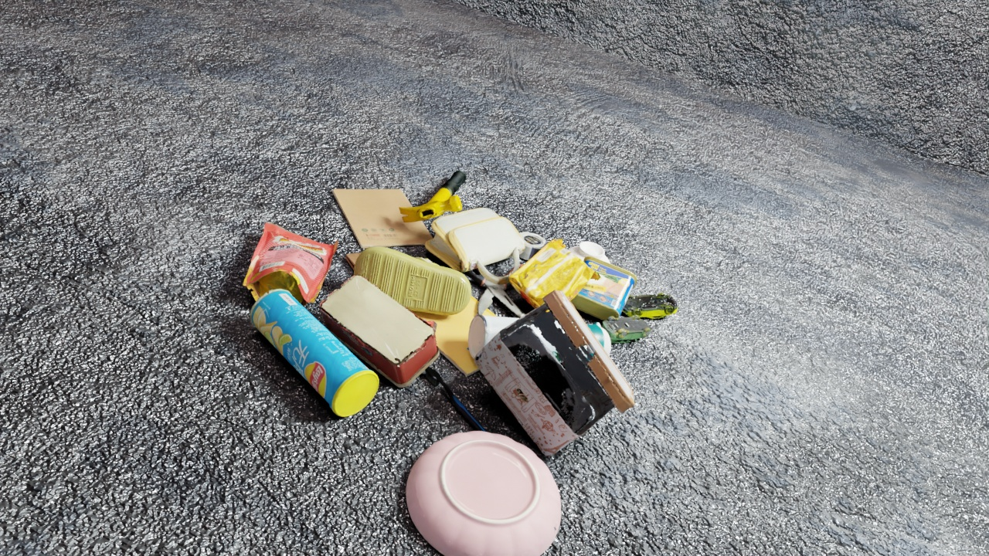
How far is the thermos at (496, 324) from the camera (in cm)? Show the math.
Edges: (468, 336), (607, 332)
Actual size parallel to the image plane ≈ 21.6 cm
Size in pixels = sqrt((607 - 468)^2 + (336 - 332)^2) = 139 px
Focal length ≈ 710 px
Depth = focal length * actual size / size in pixels = 710 * 21.6 / 139 = 110.3 cm
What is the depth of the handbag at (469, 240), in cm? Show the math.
Edges: (431, 228), (520, 259)
Actual size parallel to the image plane ≈ 17.0 cm
Size in pixels = sqrt((520 - 431)^2 + (259 - 228)^2) = 94 px
Depth = focal length * actual size / size in pixels = 710 * 17.0 / 94 = 128.4 cm
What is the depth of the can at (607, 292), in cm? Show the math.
Edges: (613, 264), (593, 316)
Actual size parallel to the image plane ≈ 9.9 cm
Size in pixels = sqrt((613 - 593)^2 + (316 - 264)^2) = 56 px
Depth = focal length * actual size / size in pixels = 710 * 9.9 / 56 = 125.5 cm
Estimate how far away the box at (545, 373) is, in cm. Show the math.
Edges: (513, 322), (591, 427)
Actual size parallel to the image plane ≈ 17.4 cm
Size in pixels = sqrt((591 - 513)^2 + (427 - 322)^2) = 131 px
Depth = focal length * actual size / size in pixels = 710 * 17.4 / 131 = 94.3 cm
